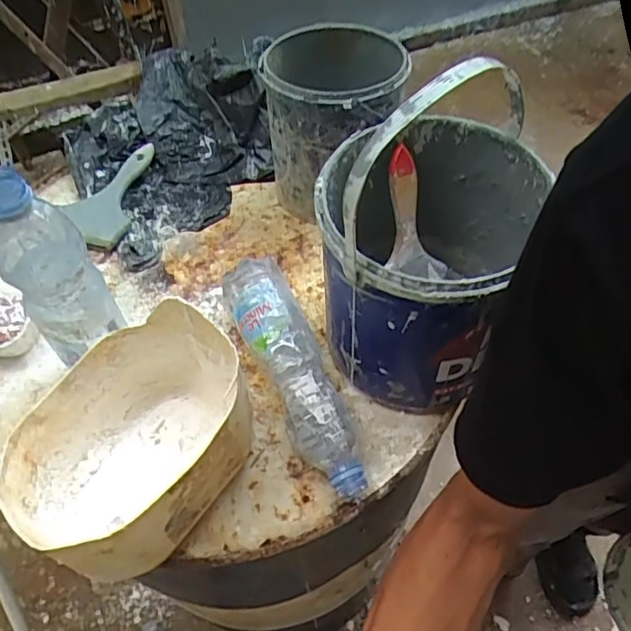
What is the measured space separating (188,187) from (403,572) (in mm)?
521

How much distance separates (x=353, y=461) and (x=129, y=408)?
0.215 metres

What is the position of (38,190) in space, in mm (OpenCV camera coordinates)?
(-358, -162, 727)

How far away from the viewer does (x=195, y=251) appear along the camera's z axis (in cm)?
64.8

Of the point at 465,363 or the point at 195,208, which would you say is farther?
the point at 195,208

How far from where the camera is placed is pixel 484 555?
1.328ft

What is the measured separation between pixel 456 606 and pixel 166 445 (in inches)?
10.81

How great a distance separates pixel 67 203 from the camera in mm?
702

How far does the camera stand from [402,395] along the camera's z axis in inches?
20.24

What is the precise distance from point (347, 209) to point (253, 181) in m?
0.414

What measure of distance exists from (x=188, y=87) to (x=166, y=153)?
10.8cm

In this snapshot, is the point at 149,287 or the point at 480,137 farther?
the point at 149,287

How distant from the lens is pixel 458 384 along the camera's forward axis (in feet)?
1.646

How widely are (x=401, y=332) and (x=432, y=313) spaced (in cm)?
3.6

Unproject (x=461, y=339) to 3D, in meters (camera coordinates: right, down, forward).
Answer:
(0.112, 0.018, 0.434)

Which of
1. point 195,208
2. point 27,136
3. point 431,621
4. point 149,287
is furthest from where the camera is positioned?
point 27,136

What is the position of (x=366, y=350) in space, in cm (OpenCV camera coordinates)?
(4.4, 3.0, 47.9)

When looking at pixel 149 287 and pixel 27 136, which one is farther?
pixel 27 136

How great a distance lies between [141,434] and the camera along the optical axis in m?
0.515

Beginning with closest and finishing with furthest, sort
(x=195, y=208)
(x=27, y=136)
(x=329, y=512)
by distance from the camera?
(x=329, y=512), (x=195, y=208), (x=27, y=136)

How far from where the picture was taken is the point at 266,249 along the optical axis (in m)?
0.648

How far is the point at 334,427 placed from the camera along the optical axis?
1.548 feet

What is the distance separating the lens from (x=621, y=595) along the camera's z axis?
0.594m
